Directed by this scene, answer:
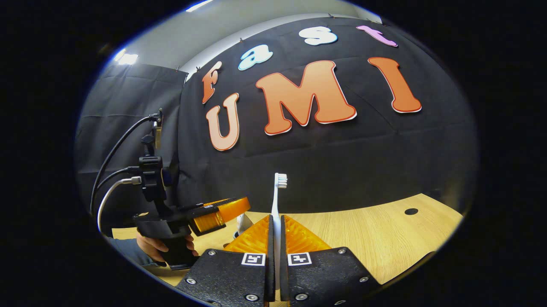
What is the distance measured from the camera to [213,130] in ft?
2.408

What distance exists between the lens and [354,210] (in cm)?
41.5

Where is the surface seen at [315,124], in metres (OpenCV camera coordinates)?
(0.142, -0.134, 0.460)

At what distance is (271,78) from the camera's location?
509mm

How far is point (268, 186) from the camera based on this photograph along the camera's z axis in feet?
1.914

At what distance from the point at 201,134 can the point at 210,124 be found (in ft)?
0.374

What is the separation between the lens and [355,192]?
41.9 cm

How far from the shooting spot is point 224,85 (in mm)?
671

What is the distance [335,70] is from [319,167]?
430 millimetres

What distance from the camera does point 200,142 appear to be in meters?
0.795

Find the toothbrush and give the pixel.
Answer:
(276, 206)

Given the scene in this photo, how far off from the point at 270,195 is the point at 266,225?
1.570ft

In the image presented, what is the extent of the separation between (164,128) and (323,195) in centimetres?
113.7

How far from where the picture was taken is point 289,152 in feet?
1.719

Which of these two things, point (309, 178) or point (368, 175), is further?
point (309, 178)

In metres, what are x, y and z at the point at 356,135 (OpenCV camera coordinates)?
(0.271, -0.084, 0.397)

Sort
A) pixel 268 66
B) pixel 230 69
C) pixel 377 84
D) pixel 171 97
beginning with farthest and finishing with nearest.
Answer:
pixel 171 97 > pixel 230 69 > pixel 268 66 > pixel 377 84

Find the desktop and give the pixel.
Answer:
(384, 239)
